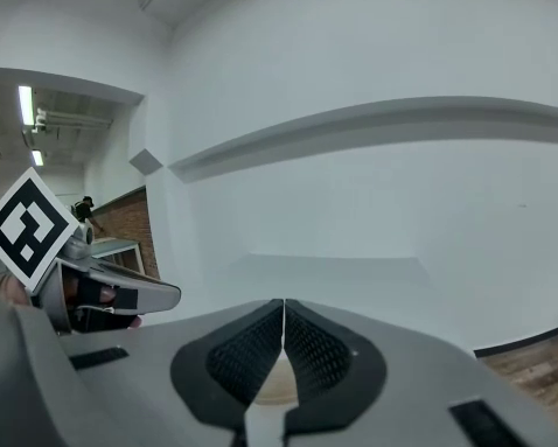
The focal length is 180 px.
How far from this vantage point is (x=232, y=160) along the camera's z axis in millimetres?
1133

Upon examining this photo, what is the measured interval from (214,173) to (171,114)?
666 millimetres

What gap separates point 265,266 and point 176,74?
5.619 ft

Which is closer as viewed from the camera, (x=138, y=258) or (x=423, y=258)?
(x=423, y=258)

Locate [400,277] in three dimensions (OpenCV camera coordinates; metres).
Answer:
(0.492, 0.223, 0.617)

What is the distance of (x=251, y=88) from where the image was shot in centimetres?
82.5

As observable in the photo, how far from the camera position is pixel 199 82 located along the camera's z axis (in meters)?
0.99

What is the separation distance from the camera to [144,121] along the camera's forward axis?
1.10 metres

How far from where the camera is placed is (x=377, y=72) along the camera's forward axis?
548 mm

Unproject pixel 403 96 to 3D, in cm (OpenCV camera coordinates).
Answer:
(50.8, -51.6, 52.6)

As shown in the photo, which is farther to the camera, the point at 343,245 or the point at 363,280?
the point at 343,245

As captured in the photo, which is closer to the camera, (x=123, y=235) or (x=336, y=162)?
(x=336, y=162)

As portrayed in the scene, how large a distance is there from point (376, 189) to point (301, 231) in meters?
0.46

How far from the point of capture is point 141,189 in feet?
6.00

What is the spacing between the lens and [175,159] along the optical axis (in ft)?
3.96

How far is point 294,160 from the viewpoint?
941 millimetres

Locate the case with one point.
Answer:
(278, 384)

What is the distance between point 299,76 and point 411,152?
2.145 ft
